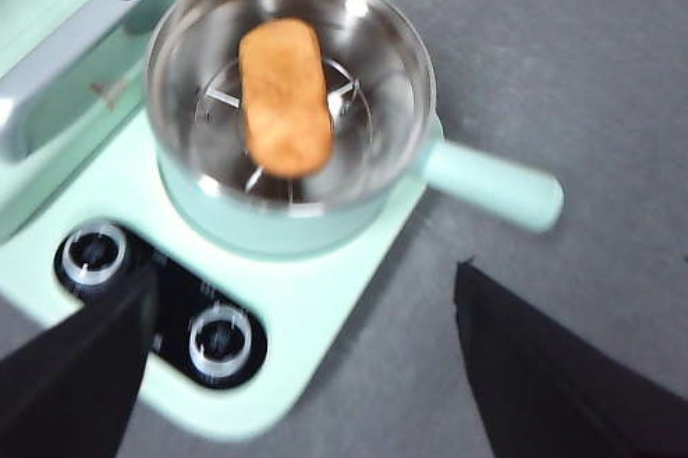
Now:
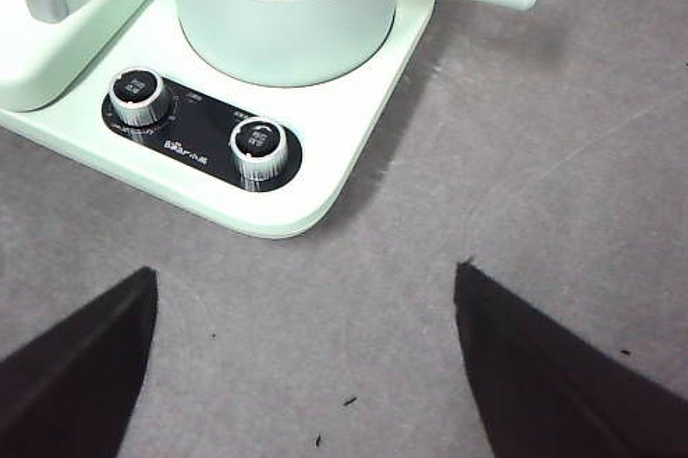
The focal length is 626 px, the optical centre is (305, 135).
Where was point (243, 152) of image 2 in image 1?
[202, 353]
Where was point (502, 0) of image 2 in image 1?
[510, 217]
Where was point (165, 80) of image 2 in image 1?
[131, 230]
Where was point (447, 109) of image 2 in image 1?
[431, 275]
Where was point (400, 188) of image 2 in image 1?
[366, 367]
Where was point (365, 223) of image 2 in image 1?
[323, 406]
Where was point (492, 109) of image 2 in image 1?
hidden
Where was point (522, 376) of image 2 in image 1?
on the gripper
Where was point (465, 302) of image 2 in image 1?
on the gripper
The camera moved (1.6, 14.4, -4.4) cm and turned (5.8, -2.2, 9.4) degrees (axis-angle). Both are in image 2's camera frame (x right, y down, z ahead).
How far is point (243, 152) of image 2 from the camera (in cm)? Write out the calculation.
In image 1: (202, 353)
Lens distortion: small
Corrected for the turn = (202, 353) rotated by (-5.8, 2.2, -9.4) degrees = (266, 438)
Disparity in y = 438 - 152 = 286 px
Pixels from centre = 438 - 135 = 303 px
Depth = (focal length * move down - pixels from centre * move ahead) / disparity = (626 * 14.4 - 303 * (-4.4)) / 286 = (9014.4 - (-1333.2)) / 286 = 10347.6 / 286 = 36.2 cm
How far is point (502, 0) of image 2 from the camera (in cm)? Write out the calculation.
In image 1: (510, 217)
Lens distortion: small
Corrected for the turn = (510, 217) rotated by (-5.8, 2.2, -9.4) degrees = (557, 246)
Disparity in y = 246 - 0 = 246 px
Pixels from centre = 246 - 135 = 111 px
Depth = (focal length * move down - pixels from centre * move ahead) / disparity = (626 * 14.4 - 111 * (-4.4)) / 246 = (9014.4 - (-488.4)) / 246 = 9502.8 / 246 = 38.6 cm
